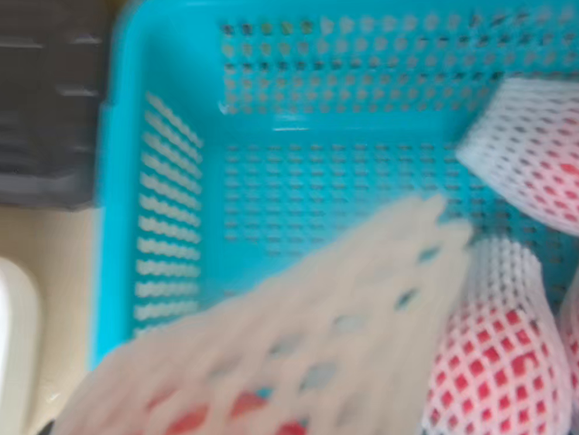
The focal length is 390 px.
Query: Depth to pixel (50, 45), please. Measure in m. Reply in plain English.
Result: About 0.220 metres from the camera.
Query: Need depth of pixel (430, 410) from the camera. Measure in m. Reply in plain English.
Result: Close to 0.214 metres.
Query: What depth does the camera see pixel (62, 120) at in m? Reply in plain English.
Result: Approximately 0.214 metres.
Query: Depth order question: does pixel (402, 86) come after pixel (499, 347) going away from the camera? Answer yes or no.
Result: Yes.
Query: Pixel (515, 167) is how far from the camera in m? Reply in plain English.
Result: Pixel (515, 167) sits about 0.264 metres away.
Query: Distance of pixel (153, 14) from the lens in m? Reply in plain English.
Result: Approximately 0.193 metres.
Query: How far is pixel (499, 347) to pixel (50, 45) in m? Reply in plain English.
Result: They're about 0.295 metres apart.
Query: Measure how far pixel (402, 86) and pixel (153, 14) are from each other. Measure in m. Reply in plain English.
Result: 0.159 metres or so.
